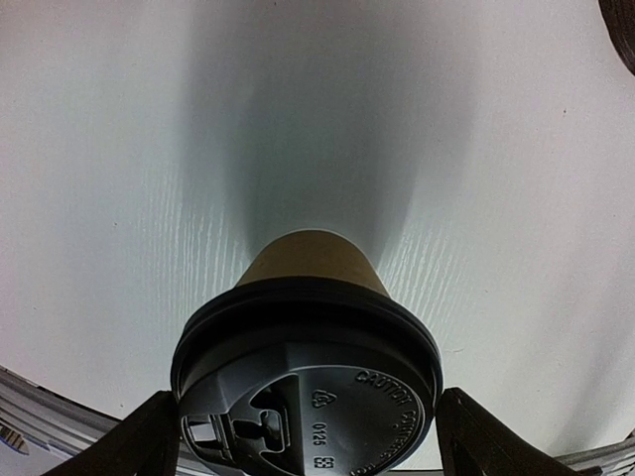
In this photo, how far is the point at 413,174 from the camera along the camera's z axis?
0.16 m

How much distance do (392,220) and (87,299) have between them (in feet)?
0.66

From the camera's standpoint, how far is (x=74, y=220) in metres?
0.18

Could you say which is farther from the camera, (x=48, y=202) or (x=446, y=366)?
(x=446, y=366)

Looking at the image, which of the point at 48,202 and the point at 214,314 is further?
the point at 48,202

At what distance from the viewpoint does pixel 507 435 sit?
0.06 metres

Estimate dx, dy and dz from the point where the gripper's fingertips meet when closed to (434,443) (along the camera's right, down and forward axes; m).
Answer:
(0.106, 0.123, 0.150)

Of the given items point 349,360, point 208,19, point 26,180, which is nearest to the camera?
point 349,360

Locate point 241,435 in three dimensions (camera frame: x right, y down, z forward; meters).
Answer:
(-0.020, 0.058, 0.087)

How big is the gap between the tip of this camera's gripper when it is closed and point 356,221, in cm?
10.2

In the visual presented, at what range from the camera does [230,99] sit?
151mm

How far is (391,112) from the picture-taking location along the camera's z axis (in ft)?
0.50

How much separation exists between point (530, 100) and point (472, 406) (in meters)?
0.15

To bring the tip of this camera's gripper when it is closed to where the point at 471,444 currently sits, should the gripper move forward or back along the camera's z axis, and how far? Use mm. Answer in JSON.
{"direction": "back", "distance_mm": 24}

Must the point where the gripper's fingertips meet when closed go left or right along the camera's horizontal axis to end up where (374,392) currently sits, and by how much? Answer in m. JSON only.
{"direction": "right", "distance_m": 0.018}

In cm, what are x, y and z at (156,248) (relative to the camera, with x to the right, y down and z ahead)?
(-8.8, 0.5, 18.1)

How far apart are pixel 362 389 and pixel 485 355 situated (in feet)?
0.55

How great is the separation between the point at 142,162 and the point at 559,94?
0.753ft

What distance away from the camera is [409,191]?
6.51 inches

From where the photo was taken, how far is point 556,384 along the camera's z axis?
218mm

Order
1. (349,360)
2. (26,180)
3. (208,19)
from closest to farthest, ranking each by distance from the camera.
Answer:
(349,360) → (208,19) → (26,180)

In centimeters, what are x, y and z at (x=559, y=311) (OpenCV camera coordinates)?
(17.3, 5.1, 19.0)

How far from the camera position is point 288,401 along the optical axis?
8.4 cm

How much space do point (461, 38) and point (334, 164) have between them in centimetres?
9.2

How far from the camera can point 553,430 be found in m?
0.24

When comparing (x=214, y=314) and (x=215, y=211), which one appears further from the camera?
(x=215, y=211)

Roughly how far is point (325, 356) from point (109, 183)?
15.7 centimetres
